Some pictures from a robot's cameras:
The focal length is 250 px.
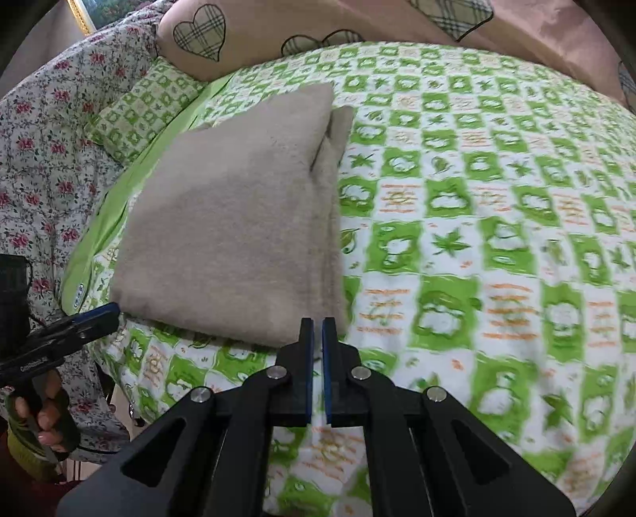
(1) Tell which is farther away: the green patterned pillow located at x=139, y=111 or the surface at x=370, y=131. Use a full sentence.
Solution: Of the two, the green patterned pillow located at x=139, y=111 and the surface at x=370, y=131, the farther is the green patterned pillow located at x=139, y=111.
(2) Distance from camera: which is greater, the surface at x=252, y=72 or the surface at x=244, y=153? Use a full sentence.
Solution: Of the surface at x=252, y=72 and the surface at x=244, y=153, the camera is farther from the surface at x=252, y=72.
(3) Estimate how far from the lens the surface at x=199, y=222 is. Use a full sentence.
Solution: The surface at x=199, y=222 appears at a camera distance of 173 millimetres.
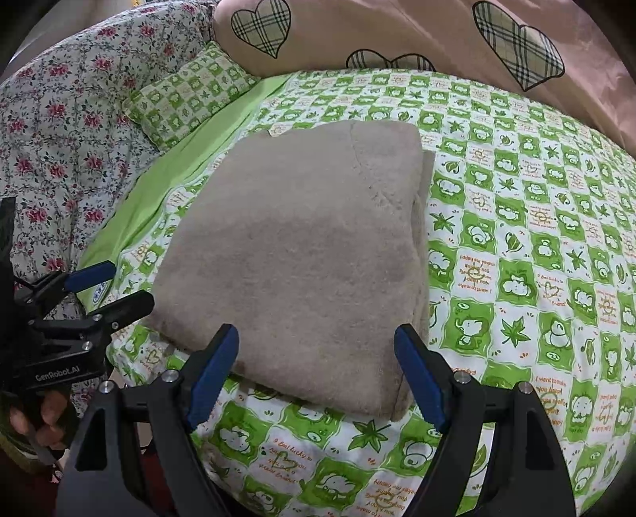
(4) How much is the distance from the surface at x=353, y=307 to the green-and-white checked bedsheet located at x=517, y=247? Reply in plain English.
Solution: Straight-line distance, the surface at x=353, y=307 to the green-and-white checked bedsheet located at x=517, y=247: 174 millimetres.
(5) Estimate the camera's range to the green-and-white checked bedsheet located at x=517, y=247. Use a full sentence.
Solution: The estimated depth of the green-and-white checked bedsheet located at x=517, y=247 from the camera is 172 millimetres.
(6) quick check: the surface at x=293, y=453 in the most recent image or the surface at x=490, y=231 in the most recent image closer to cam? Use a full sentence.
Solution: Depth-wise, of the surface at x=293, y=453 in the most recent image and the surface at x=490, y=231 in the most recent image, the nearer is the surface at x=293, y=453 in the most recent image.
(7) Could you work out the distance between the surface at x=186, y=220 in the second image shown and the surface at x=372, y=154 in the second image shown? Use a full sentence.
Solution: The vector from the surface at x=186, y=220 in the second image shown to the surface at x=372, y=154 in the second image shown has a length of 187 millimetres.
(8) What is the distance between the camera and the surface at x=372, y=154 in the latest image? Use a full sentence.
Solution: The camera is separated from the surface at x=372, y=154 in the latest image by 211 millimetres.
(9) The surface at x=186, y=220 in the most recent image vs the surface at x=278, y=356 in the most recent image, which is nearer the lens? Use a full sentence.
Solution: Comparing the surface at x=186, y=220 in the most recent image and the surface at x=278, y=356 in the most recent image, the smaller distance from the camera belongs to the surface at x=278, y=356 in the most recent image.
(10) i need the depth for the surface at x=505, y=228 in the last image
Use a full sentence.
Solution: The camera sees the surface at x=505, y=228 in the last image at a depth of 191 millimetres.
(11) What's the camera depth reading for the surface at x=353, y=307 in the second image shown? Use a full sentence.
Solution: The z-distance from the camera to the surface at x=353, y=307 in the second image shown is 147 millimetres.
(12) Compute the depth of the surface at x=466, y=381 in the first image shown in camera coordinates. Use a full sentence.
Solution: The camera's distance to the surface at x=466, y=381 in the first image shown comes out to 97 millimetres.
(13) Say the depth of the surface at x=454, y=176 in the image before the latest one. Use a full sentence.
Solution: The surface at x=454, y=176 in the image before the latest one sits 178 millimetres from the camera.
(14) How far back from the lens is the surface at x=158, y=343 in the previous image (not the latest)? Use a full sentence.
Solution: The surface at x=158, y=343 in the previous image (not the latest) has a depth from the camera of 174 millimetres.
